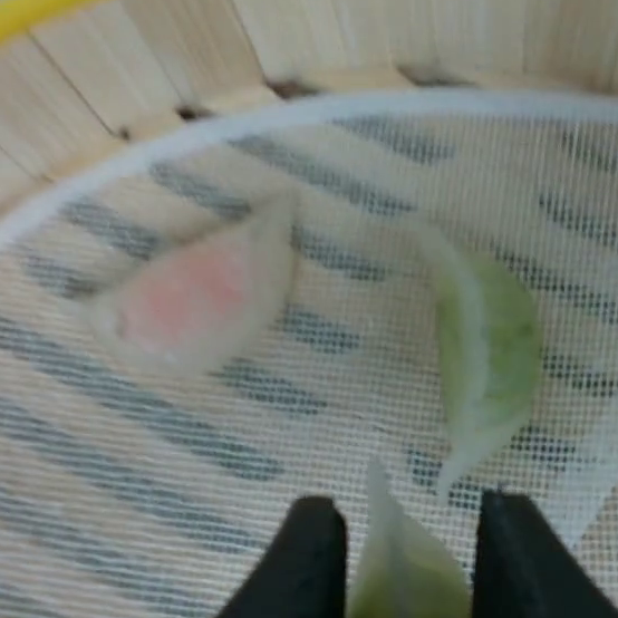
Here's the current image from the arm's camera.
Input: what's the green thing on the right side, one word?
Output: dumpling
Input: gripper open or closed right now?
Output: open, fingers apart
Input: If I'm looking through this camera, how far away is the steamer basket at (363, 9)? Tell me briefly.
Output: It's about 19.3 cm away.
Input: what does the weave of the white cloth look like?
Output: fine open mesh grid
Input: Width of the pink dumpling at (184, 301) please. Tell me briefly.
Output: That'd be about 2.5 cm.
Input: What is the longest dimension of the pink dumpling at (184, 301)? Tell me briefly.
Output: Probably 3.9 cm.
